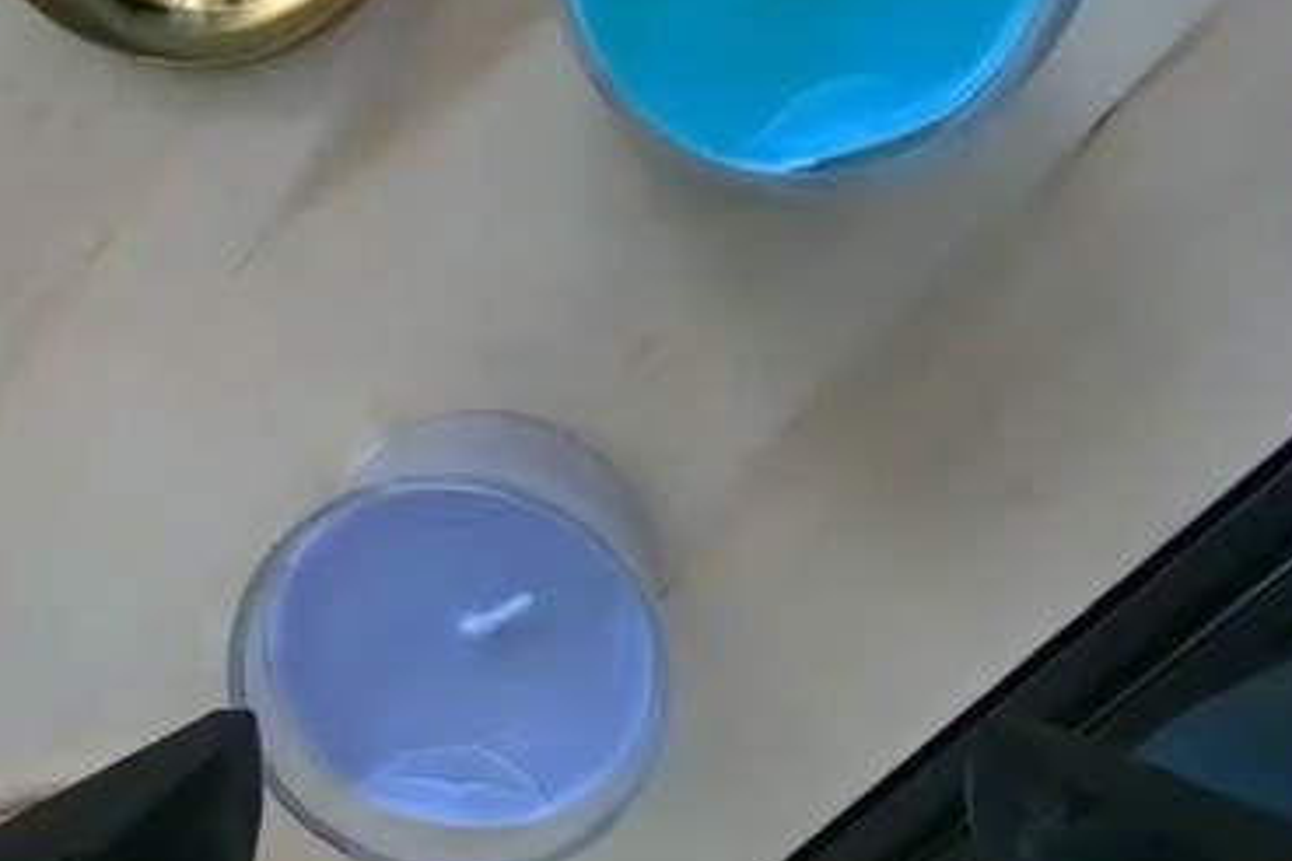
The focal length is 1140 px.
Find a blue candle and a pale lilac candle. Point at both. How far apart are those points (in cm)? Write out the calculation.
Blue candle: at (824, 33), depth ≈ 11.2 cm
Pale lilac candle: at (453, 694), depth ≈ 14.0 cm
Difference in the image plane ≈ 7.9 cm
Depth difference = 14.0 - 11.2 = 2.8 cm
Straight-line distance = √(difference in the image plane² + depth difference²) = √(7.9² + 2.8²) = 8.4 cm
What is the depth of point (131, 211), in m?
0.160
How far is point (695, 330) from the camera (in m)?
0.158
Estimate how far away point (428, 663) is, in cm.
13.9
